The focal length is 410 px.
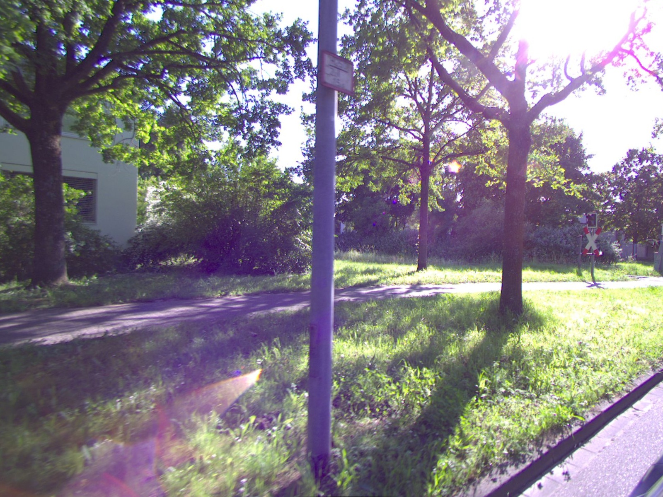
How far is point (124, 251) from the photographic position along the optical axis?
17.5m

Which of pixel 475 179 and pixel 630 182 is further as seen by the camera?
pixel 630 182

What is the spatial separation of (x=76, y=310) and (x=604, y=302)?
34.7 ft

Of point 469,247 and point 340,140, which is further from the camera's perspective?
point 469,247

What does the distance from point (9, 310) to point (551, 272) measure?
58.2 feet

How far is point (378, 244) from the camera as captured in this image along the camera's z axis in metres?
44.6

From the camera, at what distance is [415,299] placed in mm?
8879

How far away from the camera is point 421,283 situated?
12851 millimetres

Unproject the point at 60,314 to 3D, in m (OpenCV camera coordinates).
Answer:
(-4.50, 1.06, 7.05)

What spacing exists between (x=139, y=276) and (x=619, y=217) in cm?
4876

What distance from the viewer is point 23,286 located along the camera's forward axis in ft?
29.4

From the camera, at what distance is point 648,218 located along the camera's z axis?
4892 centimetres

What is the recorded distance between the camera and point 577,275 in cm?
1635

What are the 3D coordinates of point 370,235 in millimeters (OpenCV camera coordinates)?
(4581, -1495, 48251)

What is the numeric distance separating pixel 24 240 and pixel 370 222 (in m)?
39.5

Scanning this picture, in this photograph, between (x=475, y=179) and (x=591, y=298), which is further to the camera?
(x=475, y=179)

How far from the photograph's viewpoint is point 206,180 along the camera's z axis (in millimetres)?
17133

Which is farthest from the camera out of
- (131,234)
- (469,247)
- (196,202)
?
(469,247)

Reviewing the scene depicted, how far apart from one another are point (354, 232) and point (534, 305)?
4400cm

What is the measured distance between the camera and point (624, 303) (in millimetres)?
8644

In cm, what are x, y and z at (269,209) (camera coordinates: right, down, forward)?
(-262, -158, 1760)

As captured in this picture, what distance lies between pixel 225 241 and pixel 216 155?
366cm

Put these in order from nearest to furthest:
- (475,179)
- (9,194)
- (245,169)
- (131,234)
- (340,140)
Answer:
(340,140), (9,194), (245,169), (131,234), (475,179)
